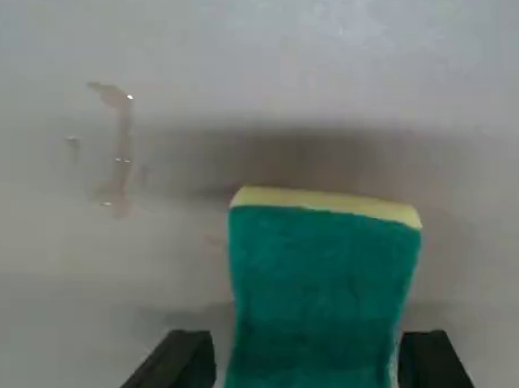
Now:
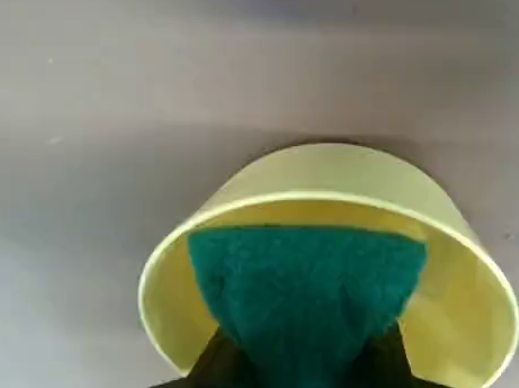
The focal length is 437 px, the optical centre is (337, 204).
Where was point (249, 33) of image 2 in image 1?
out of view
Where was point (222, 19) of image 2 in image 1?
out of view
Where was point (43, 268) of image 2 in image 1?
out of view
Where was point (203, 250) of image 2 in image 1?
moved
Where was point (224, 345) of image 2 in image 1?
on the gripper
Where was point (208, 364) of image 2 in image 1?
on the gripper
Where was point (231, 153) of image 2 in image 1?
out of view
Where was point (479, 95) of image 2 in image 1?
out of view
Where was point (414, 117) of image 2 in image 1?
out of view
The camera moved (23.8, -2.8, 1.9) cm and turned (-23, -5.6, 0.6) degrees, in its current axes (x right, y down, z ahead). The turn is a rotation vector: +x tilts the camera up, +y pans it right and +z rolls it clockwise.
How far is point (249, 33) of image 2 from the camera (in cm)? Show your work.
In image 1: out of view, so can't triangulate
Depth by eye ≈ 12.3 cm
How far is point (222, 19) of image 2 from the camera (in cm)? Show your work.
In image 1: out of view, so can't triangulate
Depth by eye ≈ 12.1 cm
